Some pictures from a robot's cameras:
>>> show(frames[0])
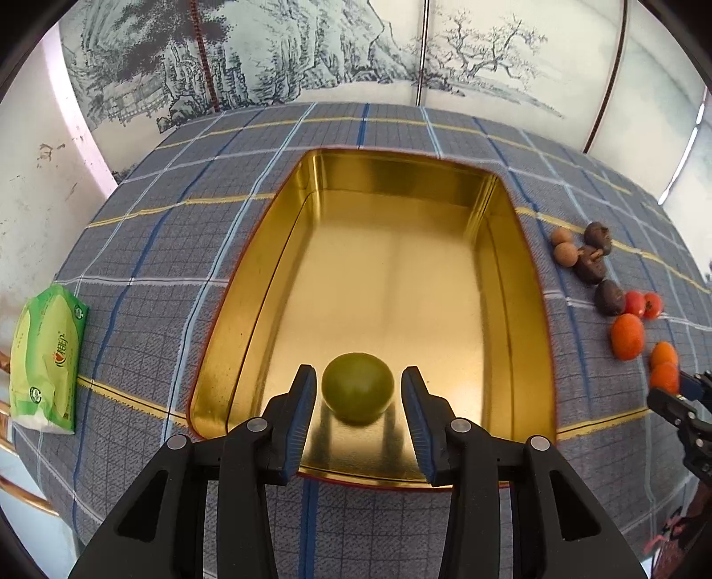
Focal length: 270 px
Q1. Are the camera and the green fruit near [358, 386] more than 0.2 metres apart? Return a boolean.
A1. False

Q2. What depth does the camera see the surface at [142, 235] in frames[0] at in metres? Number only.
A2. 0.235

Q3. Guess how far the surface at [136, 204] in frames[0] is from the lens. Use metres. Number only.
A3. 0.272

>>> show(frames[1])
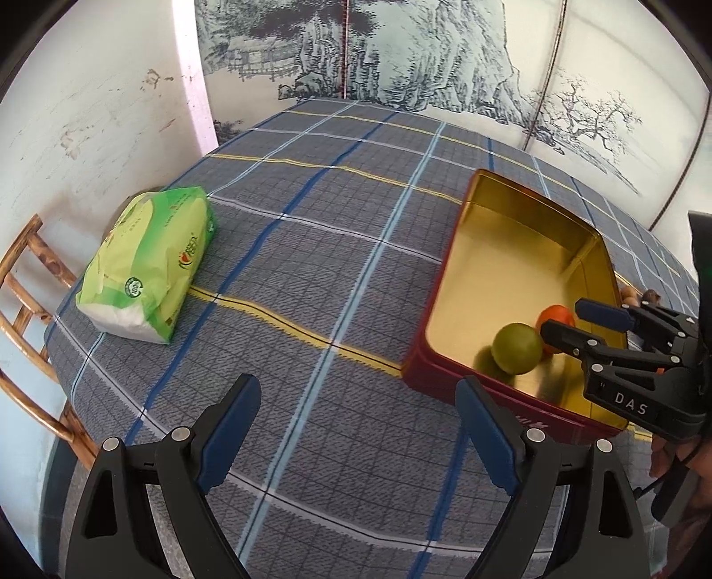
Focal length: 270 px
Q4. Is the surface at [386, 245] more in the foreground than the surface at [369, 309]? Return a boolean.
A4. False

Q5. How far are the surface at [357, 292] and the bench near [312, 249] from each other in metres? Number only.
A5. 0.061

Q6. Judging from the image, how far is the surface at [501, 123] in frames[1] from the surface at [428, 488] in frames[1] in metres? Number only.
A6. 0.744

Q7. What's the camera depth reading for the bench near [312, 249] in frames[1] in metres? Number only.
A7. 0.235

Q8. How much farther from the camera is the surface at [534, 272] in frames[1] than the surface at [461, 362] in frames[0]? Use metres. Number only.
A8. 0.071

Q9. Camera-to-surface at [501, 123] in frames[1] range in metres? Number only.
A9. 0.507

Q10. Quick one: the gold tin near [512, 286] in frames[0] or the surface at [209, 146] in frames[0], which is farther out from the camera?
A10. surface at [209, 146] in frames[0]

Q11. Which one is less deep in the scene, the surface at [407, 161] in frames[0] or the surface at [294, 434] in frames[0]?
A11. surface at [294, 434] in frames[0]

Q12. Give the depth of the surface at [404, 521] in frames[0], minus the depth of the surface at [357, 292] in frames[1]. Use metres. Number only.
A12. -0.095

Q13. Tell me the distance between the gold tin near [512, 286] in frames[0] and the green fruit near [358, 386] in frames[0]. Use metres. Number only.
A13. 0.134

